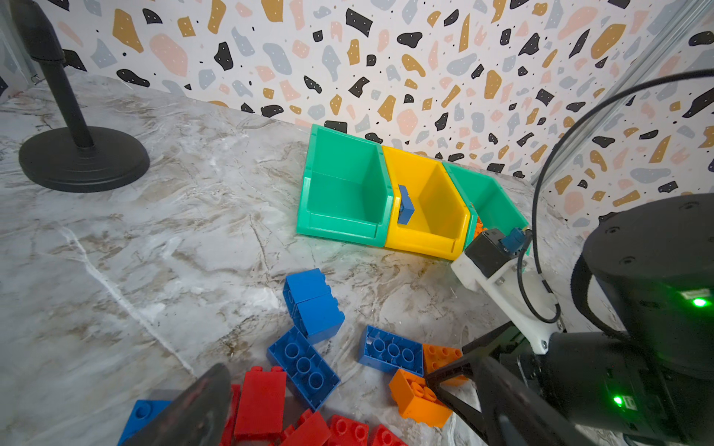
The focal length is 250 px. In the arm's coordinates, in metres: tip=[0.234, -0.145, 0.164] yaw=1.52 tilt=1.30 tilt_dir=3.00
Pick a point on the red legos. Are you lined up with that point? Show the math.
Red legos: pixel (261, 402)
Spot straight below the gripper: (295, 437)
Gap right in the picture ≈ -0.028 m
Gap up in the picture ≈ 0.017 m
Picture right, in the arm's axes = (cos(yaw), sin(yaw)) = (cos(1.52), sin(1.52)) = (0.051, 0.999)
Picture up, in the arm's axes = (-sin(yaw), cos(yaw)) = (-0.999, 0.051)
Move = gap right × picture right + gap up × picture up = -0.028 × (0.051, 0.999) + 0.017 × (-0.999, 0.051) = (-0.018, -0.027) m
Target = tip + move = (0.234, -0.145) + (-0.018, -0.027) = (0.216, -0.172) m
Distance to move = √((-0.018)² + (-0.027)²) = 0.032 m
Lined up (within 0.02 m)? 0.032 ≥ 0.02, so no
